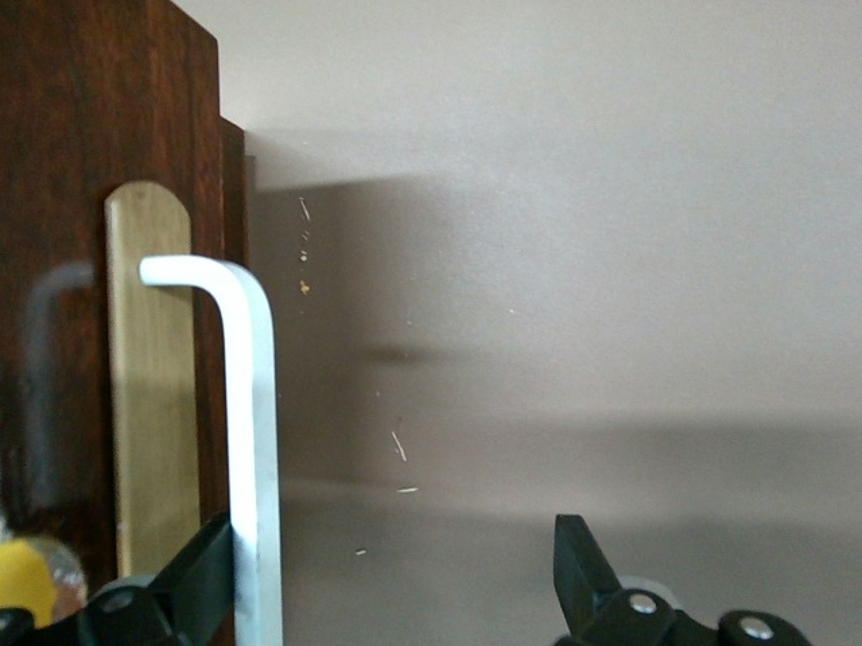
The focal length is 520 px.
Question: How much should the end effector move right or left, up or down, and forward or back to get to the white handle at (251, 444)?
Answer: 4 centimetres left, 3 centimetres up and 3 centimetres back to get there.

